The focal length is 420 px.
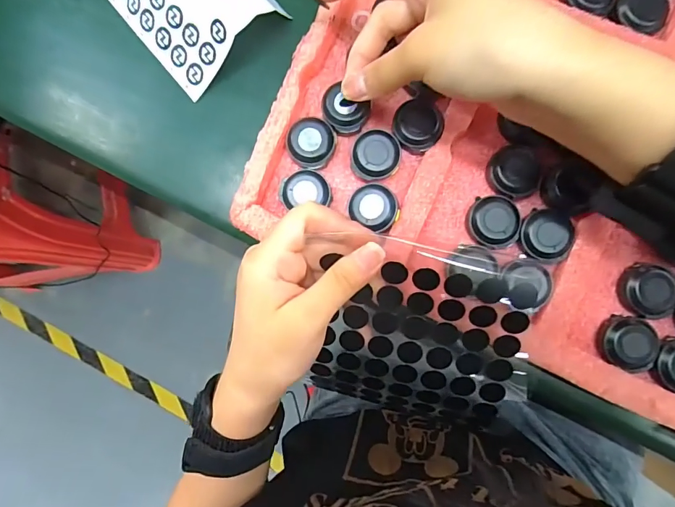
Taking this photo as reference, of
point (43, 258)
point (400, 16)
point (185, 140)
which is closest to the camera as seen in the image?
point (400, 16)

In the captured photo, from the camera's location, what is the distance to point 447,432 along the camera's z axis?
1.016ft

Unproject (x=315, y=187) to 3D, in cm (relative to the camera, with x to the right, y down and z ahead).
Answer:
(-1.3, -3.9, 24.9)

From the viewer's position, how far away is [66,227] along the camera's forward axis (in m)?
0.774

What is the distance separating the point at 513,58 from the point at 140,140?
24.5cm

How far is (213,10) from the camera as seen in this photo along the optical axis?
0.852 ft

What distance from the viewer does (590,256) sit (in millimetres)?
238

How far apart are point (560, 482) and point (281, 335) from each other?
8.65 inches

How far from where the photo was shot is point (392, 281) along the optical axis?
0.706 feet

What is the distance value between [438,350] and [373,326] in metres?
0.037

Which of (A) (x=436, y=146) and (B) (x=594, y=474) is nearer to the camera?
(A) (x=436, y=146)

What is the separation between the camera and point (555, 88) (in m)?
0.158

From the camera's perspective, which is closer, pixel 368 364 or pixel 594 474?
pixel 368 364

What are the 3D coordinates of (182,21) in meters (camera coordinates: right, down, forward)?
(-0.101, -0.150, 0.272)

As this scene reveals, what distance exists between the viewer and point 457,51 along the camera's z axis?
0.555 ft

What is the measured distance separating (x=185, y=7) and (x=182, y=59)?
30 millimetres

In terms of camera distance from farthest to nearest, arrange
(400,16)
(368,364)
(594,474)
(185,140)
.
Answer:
(594,474) > (185,140) > (368,364) > (400,16)

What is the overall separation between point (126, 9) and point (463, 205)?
26.1 cm

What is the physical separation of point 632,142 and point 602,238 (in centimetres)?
10.1

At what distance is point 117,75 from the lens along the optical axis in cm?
29.5

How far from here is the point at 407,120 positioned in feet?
0.816

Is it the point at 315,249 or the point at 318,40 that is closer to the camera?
the point at 315,249

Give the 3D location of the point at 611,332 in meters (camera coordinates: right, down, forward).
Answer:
(0.153, 0.044, 0.234)
